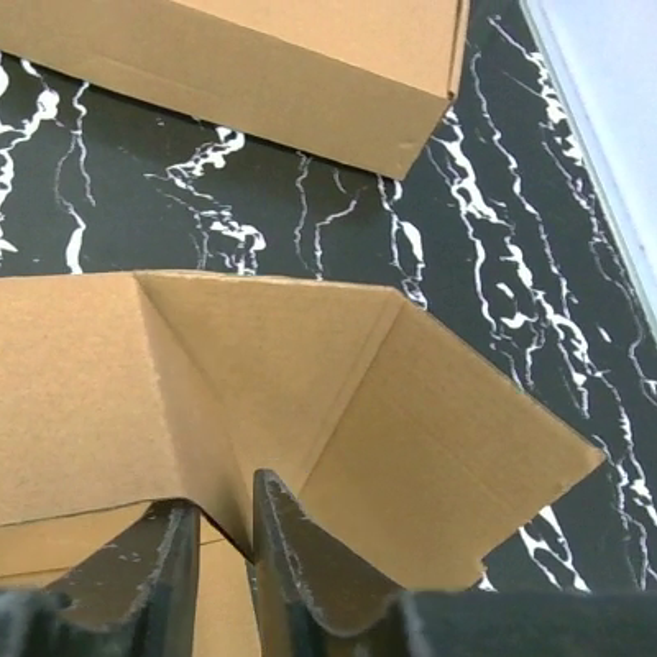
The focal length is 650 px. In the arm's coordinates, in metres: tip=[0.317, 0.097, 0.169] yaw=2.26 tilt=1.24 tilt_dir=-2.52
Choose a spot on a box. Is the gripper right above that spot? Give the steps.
Box: pixel (349, 82)
Where the gripper would land: (225, 485)
Gap right in the image ≈ 0.085 m
Gap up in the image ≈ 0.246 m
Image right, in the arm's axes = (cos(yaw), sin(yaw)) = (cos(2.26), sin(2.26)) = (-0.636, 0.772)
Image up, in the arm's axes = (-sin(yaw), cos(yaw)) = (-0.772, -0.636)
Move = gap right * image right + gap up * image up = 0.085 * (-0.636, 0.772) + 0.246 * (-0.772, -0.636) = (-0.244, -0.091) m
New position = tip + move = (0.317, 0.097) + (-0.244, -0.091) = (0.073, 0.006) m
Distance to move = sqrt((-0.244)^2 + (-0.091)^2) = 0.260 m
Lined up (within 0.02 m)? 0.260 >= 0.02, so no
